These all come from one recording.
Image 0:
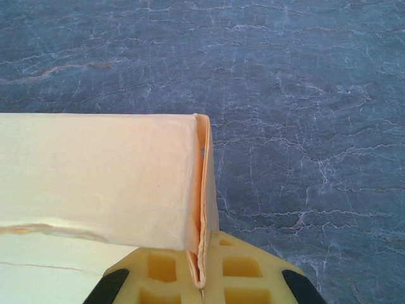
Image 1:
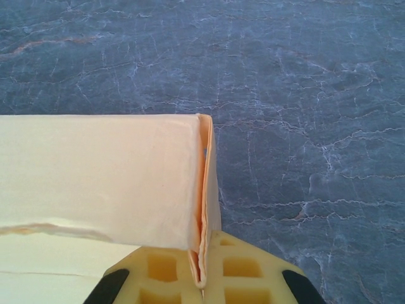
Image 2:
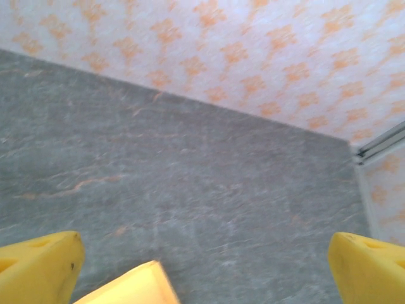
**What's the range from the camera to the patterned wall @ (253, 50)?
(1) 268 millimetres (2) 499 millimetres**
(2) 499 millimetres

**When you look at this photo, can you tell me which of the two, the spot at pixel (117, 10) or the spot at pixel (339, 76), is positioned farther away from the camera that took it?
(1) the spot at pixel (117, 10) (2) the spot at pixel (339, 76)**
(2) the spot at pixel (339, 76)

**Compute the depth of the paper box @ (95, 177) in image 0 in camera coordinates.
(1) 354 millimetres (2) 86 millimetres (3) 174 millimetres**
(2) 86 millimetres

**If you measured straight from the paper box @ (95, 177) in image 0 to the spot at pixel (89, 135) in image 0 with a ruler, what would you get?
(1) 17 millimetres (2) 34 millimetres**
(1) 17 millimetres

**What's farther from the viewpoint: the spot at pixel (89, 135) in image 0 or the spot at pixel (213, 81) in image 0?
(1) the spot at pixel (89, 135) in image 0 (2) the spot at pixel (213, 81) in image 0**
(2) the spot at pixel (213, 81) in image 0

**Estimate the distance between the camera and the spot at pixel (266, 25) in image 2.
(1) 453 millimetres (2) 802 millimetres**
(1) 453 millimetres

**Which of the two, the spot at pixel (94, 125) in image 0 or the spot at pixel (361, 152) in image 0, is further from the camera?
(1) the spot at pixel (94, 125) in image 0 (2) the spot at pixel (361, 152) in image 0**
(2) the spot at pixel (361, 152) in image 0

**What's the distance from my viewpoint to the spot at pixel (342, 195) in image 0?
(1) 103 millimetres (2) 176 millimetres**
(2) 176 millimetres

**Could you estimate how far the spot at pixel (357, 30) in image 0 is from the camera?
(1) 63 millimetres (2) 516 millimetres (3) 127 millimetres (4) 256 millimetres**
(4) 256 millimetres

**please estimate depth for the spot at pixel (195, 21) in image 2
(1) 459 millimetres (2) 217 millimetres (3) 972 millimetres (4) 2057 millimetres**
(1) 459 millimetres

